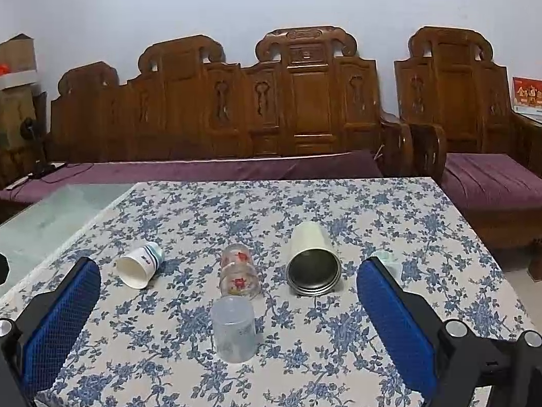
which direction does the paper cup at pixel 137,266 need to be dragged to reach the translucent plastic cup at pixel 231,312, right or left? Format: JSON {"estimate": "right"}
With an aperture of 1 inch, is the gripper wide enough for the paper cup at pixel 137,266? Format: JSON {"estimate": false}
